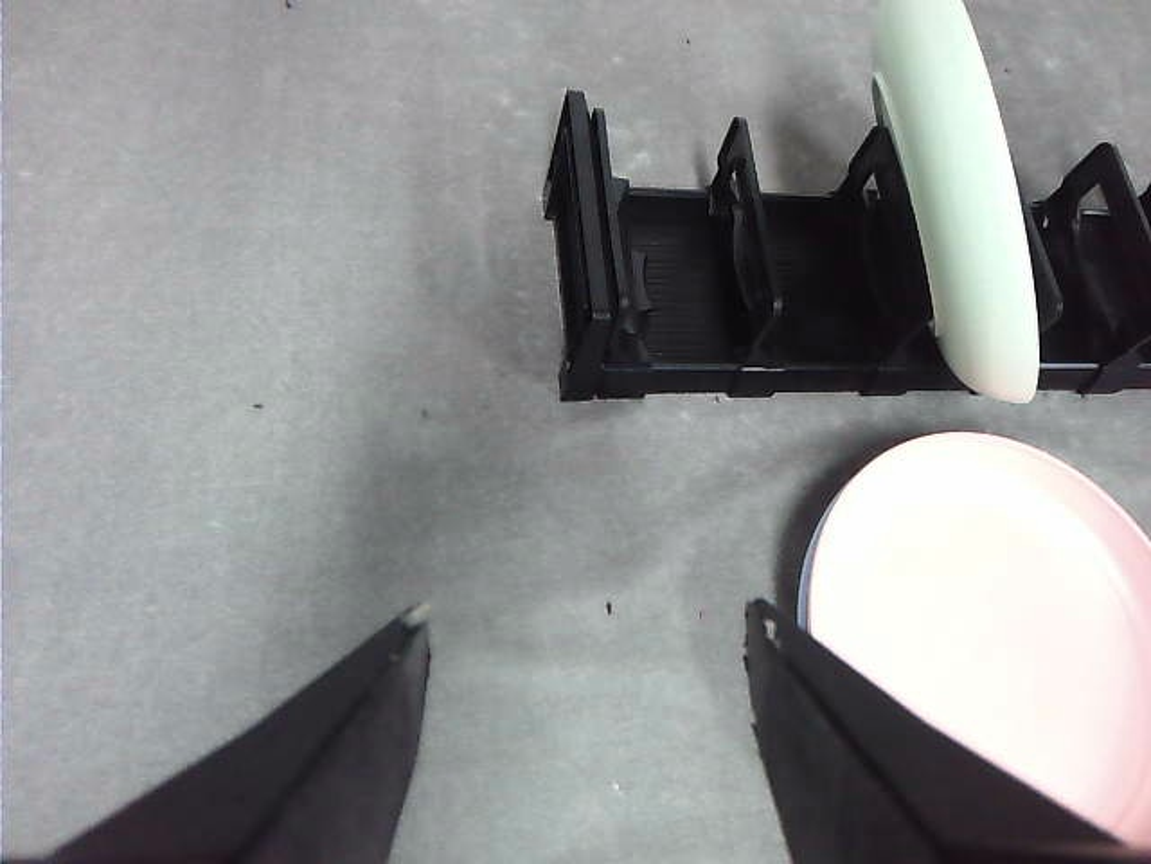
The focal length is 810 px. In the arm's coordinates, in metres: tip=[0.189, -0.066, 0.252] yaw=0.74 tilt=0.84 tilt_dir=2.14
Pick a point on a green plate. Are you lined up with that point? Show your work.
Green plate: at (955, 198)
Going straight down, the gripper lands at: (487, 767)
Error right in the image ≈ 0.147 m
Error up in the image ≈ 0.176 m
Image right, in the arm's axes = (cos(yaw), sin(yaw)) = (cos(0.74), sin(0.74)) = (0.738, 0.674)
Image up, in the arm's axes = (-sin(yaw), cos(yaw)) = (-0.674, 0.738)
Move = error right × image right + error up × image up = 0.147 × (0.738, 0.674) + 0.176 × (-0.674, 0.738) = (-0.010, 0.229) m
Goal = tip + move = (0.189, -0.066) + (-0.010, 0.229) = (0.179, 0.163) m
Length of the move = √((-0.010)² + 0.229²) = 0.229 m
Lined up (within 0.02 m)? 0.229 ≥ 0.02, so no
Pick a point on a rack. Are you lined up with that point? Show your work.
Rack: at (682, 290)
Going straight down, the gripper lands at: (487, 767)
Error right in the image ≈ 0.088 m
Error up in the image ≈ 0.230 m
Image right, in the arm's axes = (cos(yaw), sin(yaw)) = (cos(0.74), sin(0.74)) = (0.738, 0.674)
Image up, in the arm's axes = (-sin(yaw), cos(yaw)) = (-0.674, 0.738)
Move = error right × image right + error up × image up = 0.088 × (0.738, 0.674) + 0.230 × (-0.674, 0.738) = (-0.090, 0.229) m
Goal = tip + move = (0.189, -0.066) + (-0.090, 0.229) = (0.099, 0.163) m
Length of the move = √((-0.090)² + 0.229²) = 0.246 m
Lined up (within 0.02 m)? 0.246 ≥ 0.02, so no
